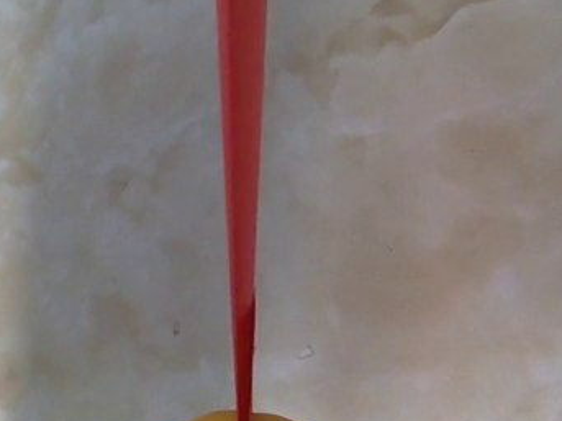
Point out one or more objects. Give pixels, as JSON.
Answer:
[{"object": "paper", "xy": [243, 61]}]

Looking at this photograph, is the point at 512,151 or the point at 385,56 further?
the point at 385,56

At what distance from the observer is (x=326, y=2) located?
0.753 feet

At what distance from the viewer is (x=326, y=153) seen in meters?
0.226

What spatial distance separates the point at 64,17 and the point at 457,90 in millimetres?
190

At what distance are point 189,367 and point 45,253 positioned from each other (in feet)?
0.316

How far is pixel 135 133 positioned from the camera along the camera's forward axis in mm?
272

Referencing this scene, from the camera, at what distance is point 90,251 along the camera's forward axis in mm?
281

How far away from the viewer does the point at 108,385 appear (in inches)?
10.64

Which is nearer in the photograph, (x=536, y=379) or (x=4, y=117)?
(x=536, y=379)

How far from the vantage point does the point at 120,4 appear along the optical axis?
28.0cm

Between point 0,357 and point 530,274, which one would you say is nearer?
point 530,274

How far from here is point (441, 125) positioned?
0.207 metres

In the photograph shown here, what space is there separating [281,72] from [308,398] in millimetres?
117

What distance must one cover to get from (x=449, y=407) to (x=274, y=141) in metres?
0.108

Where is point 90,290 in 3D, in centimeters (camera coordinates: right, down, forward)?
(-8.4, 3.5, 27.9)

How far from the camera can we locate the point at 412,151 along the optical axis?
0.211 meters

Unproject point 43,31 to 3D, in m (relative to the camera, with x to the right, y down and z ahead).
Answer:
(-0.115, -0.087, 0.305)
